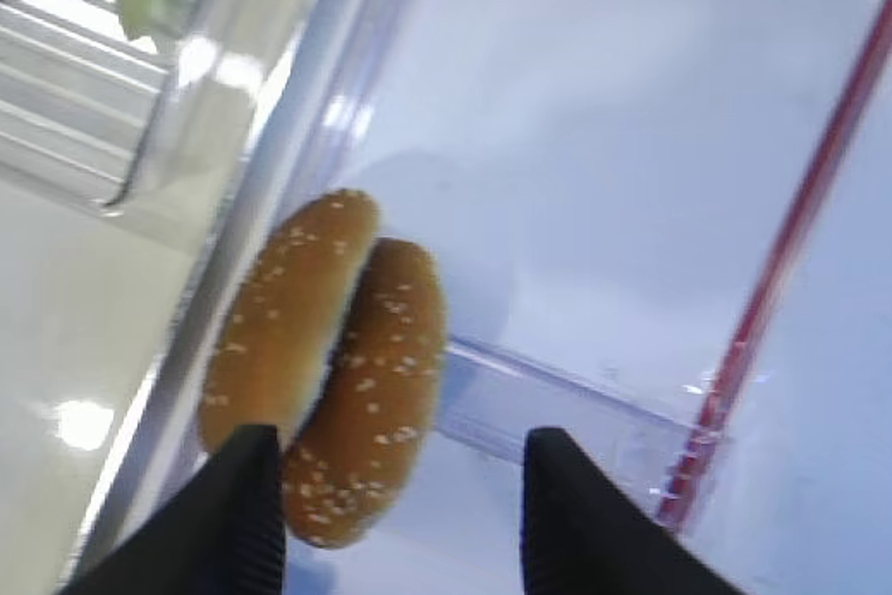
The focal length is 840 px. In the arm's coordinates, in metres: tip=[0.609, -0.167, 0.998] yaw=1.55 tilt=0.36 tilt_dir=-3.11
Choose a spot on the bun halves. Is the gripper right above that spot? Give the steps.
Bun halves: pixel (330, 387)
Where the gripper would land: (406, 381)
Gap right in the image ~ -0.020 m
Gap up in the image ~ -0.003 m
Image right, in the arm's axes = (cos(yaw), sin(yaw)) = (cos(1.55), sin(1.55)) = (0.021, 1.000)
Image up, in the arm's axes = (-sin(yaw), cos(yaw)) = (-1.000, 0.021)
Move = gap right * image right + gap up * image up = -0.020 * (0.021, 1.000) + (-0.003) * (-1.000, 0.021) = (0.003, -0.020) m
Target = tip + move = (0.609, -0.167) + (0.003, -0.020) = (0.612, -0.187) m
Length of the move = sqrt(0.003**2 + (-0.020)**2) = 0.02022 m
Lined up (within 0.02 m)? 0.02022 >= 0.02, so no
